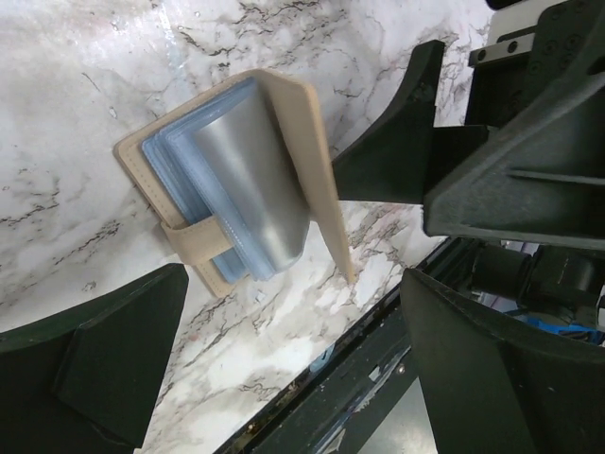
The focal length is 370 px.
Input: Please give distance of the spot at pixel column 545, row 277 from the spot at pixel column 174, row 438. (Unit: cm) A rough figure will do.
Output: approximately 39 cm
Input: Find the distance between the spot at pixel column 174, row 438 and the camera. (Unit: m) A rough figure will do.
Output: approximately 0.22 m
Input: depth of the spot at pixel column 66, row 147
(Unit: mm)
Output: approximately 154 mm
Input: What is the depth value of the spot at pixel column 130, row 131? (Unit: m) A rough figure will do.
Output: approximately 0.17 m
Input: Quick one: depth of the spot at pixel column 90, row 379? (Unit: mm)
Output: approximately 84 mm
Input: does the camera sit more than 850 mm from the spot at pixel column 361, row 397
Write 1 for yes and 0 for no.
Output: 0
